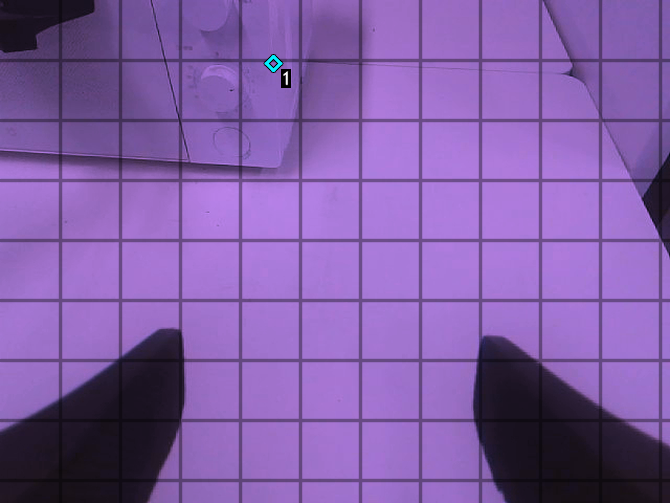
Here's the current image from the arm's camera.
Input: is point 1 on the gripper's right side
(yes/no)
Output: no
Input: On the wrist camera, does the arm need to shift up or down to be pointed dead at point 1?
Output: That's a move up.
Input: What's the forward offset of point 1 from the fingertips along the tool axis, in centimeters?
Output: 35.6 cm from the fingertips.
